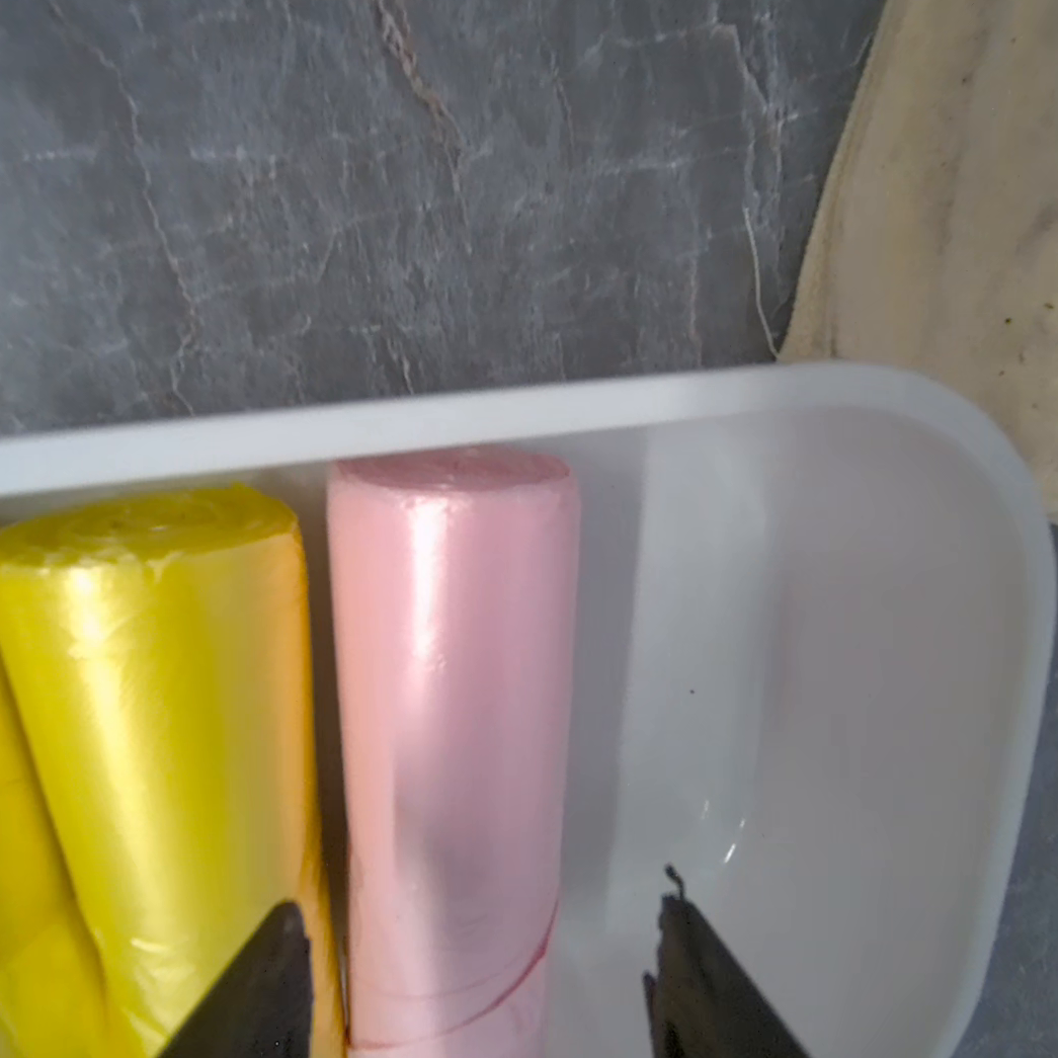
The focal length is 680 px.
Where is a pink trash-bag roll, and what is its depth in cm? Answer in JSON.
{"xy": [453, 706], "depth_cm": 11.0}
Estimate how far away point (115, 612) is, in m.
0.094
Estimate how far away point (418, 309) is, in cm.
13.8
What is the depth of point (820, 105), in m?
0.143
